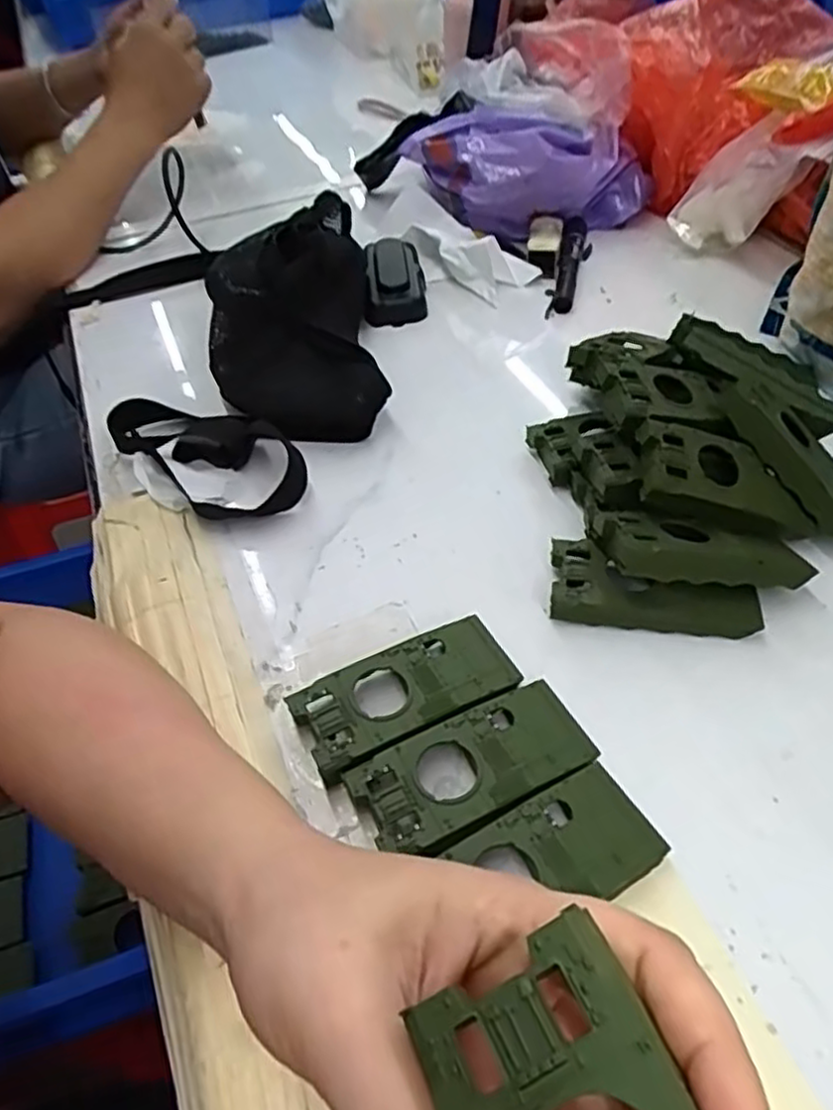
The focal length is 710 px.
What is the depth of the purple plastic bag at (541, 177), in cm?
64.5
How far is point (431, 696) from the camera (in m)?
0.33
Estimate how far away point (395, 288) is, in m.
0.59
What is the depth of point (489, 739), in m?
0.30
